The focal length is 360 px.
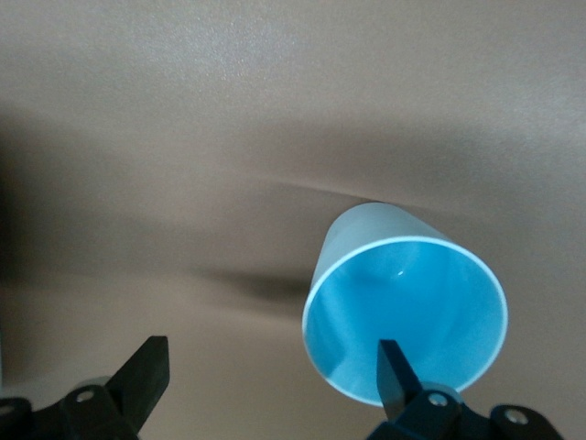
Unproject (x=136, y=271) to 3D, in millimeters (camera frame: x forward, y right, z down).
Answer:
(229, -103, 31)

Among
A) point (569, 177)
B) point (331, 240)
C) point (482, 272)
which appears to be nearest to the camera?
point (482, 272)

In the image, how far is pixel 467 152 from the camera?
193 millimetres

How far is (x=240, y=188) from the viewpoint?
207mm

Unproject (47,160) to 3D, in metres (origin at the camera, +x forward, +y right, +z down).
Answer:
(0.207, -0.147, -0.037)

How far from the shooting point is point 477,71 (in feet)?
0.590

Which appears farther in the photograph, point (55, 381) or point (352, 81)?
point (55, 381)

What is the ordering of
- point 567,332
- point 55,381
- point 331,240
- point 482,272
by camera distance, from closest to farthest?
point 482,272, point 331,240, point 567,332, point 55,381

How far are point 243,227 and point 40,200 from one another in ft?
0.413

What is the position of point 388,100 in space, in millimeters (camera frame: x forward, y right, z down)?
(187, 49, -65)

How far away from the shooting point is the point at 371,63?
0.595 ft

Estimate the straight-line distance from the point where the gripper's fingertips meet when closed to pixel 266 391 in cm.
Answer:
11.0

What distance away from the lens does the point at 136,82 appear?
0.624ft

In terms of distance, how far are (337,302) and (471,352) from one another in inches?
2.80

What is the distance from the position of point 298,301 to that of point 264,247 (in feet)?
0.142

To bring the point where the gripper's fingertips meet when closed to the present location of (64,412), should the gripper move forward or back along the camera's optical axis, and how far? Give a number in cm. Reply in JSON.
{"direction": "back", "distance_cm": 6.7}

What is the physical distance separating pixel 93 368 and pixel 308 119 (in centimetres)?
23.3

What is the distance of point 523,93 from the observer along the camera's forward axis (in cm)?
18.2

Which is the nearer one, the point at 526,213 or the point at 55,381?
the point at 526,213

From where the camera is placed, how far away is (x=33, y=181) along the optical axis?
212mm

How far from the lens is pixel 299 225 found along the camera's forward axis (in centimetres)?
21.2

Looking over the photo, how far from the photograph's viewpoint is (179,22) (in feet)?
0.589

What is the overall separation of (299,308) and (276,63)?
0.482ft

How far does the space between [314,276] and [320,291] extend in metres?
0.041

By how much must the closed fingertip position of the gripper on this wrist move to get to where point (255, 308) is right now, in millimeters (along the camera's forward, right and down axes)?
(69, -16, -7)

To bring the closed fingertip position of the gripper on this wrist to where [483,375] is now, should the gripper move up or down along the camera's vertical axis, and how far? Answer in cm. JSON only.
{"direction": "down", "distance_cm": 4.1}

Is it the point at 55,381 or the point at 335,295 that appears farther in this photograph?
the point at 55,381
